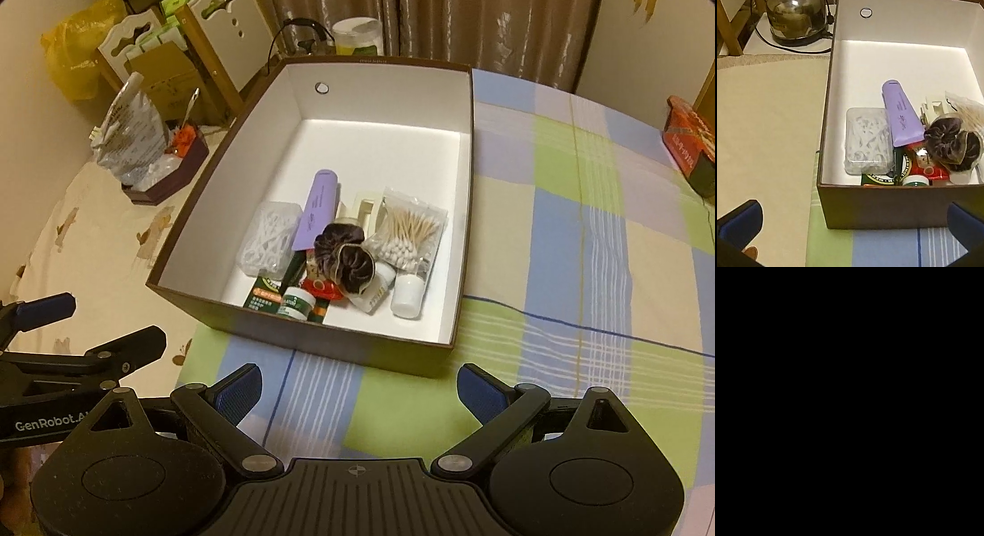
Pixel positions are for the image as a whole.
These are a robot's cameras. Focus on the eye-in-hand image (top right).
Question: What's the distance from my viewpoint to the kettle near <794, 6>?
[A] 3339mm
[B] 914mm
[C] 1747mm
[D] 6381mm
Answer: B

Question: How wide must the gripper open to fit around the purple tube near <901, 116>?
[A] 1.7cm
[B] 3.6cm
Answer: B

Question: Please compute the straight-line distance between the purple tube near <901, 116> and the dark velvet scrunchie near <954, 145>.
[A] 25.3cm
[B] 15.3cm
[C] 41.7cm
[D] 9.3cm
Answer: D

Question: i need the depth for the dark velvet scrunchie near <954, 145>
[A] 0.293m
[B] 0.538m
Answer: A

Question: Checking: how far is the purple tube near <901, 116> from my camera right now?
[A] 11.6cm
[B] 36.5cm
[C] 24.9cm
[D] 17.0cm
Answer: B

